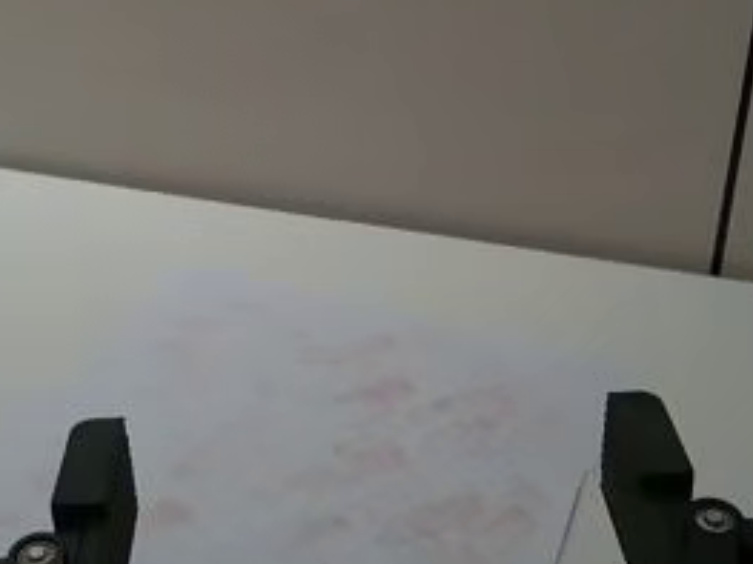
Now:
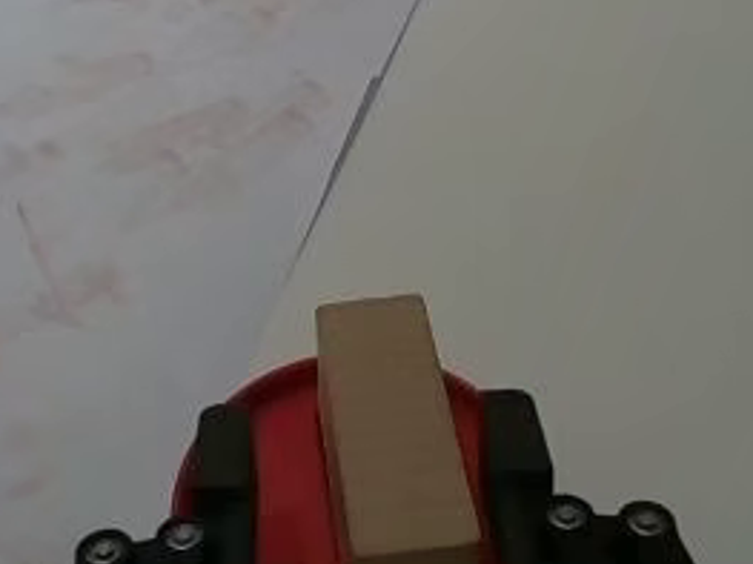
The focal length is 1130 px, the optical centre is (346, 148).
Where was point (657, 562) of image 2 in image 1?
on the gripper
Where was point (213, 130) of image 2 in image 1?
[460, 517]
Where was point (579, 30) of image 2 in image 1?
[728, 461]
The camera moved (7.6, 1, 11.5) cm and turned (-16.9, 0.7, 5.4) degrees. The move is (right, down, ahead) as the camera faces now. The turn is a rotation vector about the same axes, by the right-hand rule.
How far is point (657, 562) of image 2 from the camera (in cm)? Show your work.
Match in image 1: it moves with the camera, so can't triangulate
Depth ≈ 14.0 cm
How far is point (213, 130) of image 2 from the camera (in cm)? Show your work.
Match in image 1: (460, 517)
Lens distortion: small
Corrected for the turn = (460, 517) rotated by (16.9, -0.7, -5.4) degrees = (458, 161)
Shift in x = 458 − 213 = 245 px
Pixels from centre = 458 − 346 = 112 px
Depth = (focal length × move right − pixels from centre × move ahead) ÷ shift = (1130 × 7.6 − 112 × 11.5) ÷ 245 = (8588 − 1288) ÷ 245 = 7300 ÷ 245 = 29.8 cm
